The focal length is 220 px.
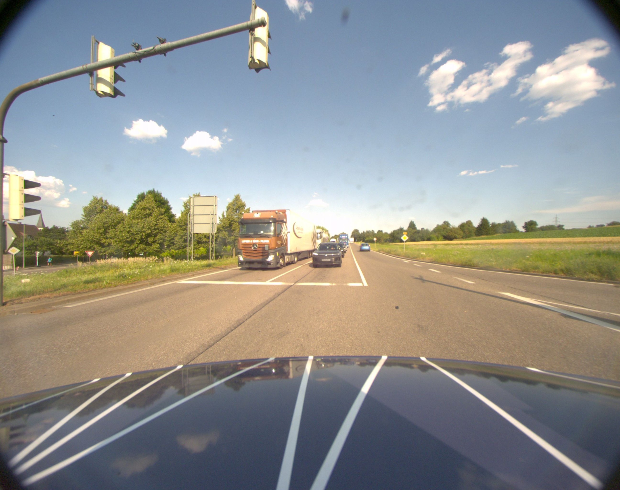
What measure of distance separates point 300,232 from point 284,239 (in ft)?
15.5

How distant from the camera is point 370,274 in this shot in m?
11.4

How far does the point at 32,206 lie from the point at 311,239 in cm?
1982

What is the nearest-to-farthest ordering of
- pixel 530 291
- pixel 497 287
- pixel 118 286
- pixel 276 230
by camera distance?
pixel 530 291 < pixel 497 287 < pixel 118 286 < pixel 276 230

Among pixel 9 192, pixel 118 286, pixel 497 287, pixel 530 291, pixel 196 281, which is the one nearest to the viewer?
pixel 9 192

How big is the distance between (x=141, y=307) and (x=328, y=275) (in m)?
7.60

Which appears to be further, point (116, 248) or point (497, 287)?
point (116, 248)

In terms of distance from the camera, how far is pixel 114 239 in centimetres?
2718

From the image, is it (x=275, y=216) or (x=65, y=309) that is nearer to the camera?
(x=65, y=309)

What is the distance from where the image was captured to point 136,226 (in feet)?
86.0

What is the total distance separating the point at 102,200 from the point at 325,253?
129ft

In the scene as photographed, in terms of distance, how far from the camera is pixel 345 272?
12.4 meters

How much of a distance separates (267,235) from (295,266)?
4.37m

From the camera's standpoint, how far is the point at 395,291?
285 inches

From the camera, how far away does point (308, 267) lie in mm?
15460

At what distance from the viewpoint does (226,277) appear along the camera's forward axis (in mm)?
11347

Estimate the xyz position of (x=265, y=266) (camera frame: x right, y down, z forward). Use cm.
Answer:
(-263, 110, 1258)

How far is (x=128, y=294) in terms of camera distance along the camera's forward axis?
7.71 m

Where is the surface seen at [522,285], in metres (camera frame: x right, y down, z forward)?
(7.84, 1.39, 8.07)

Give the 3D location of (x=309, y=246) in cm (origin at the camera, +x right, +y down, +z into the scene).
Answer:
(-14, -16, 2437)

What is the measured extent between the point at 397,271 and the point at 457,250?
53.8 feet

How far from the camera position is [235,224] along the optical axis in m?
30.7

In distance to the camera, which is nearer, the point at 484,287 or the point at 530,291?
the point at 530,291
